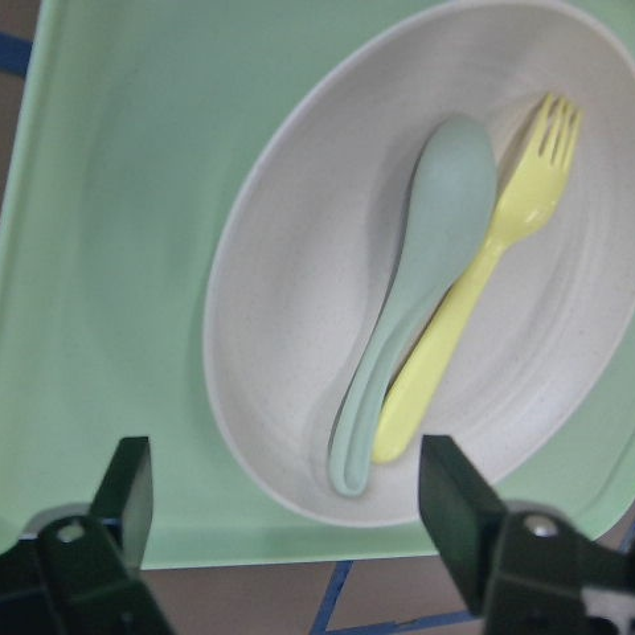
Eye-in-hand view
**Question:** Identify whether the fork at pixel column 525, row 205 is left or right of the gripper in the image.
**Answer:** right

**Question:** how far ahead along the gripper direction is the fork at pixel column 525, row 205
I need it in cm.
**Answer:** 9.1 cm

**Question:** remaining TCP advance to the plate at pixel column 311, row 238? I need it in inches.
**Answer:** 2.9 in

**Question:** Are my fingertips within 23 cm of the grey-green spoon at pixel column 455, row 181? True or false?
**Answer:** true

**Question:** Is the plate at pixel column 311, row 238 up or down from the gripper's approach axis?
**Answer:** up

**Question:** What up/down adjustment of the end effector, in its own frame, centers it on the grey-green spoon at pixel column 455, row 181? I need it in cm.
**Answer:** 7.2 cm up

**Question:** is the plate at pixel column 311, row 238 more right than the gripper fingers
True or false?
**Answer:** true

